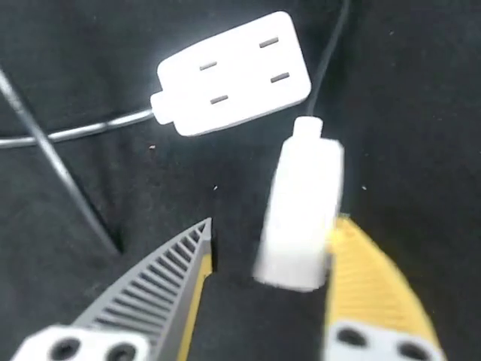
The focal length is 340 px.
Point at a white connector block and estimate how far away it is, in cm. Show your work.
Position in the image: (244, 73)
Opposite edges: (152, 104), (301, 52)
Apparent size = sqrt((301 - 152)^2 + (104 - 52)^2) = 158 px
Real size ≈ 5.7 cm
Distance = focal length * real size / apparent size = 340 * 5.7 / 158 = 12.3 cm
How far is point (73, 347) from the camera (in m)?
0.072
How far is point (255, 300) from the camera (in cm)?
14.4
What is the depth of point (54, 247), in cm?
14.7
